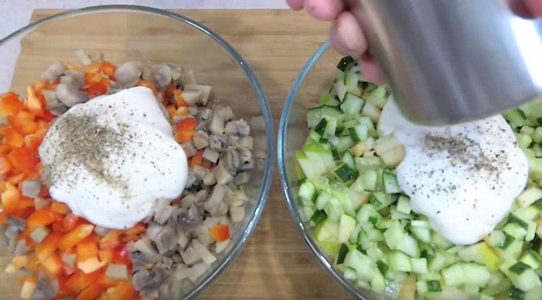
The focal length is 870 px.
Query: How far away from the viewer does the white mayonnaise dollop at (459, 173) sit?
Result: 54.7 centimeters.
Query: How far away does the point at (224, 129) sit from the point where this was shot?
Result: 61.0 centimeters.
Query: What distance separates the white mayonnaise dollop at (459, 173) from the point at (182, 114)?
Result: 19.5 centimeters.
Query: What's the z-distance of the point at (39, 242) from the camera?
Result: 57.3 centimeters.
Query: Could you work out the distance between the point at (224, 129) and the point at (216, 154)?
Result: 2.2 centimeters.
